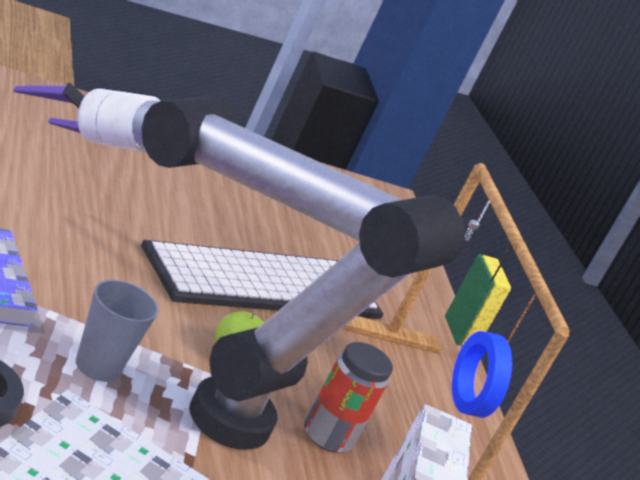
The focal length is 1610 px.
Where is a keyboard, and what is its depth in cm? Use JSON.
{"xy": [235, 276], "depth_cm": 231.0}
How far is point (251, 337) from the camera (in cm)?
194.8
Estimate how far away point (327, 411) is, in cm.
204.6
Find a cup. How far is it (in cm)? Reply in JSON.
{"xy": [114, 328], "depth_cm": 194.4}
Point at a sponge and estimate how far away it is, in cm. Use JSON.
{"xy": [477, 299], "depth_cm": 215.6}
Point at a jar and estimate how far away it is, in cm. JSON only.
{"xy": [348, 397], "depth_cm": 202.7}
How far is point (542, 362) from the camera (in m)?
1.947
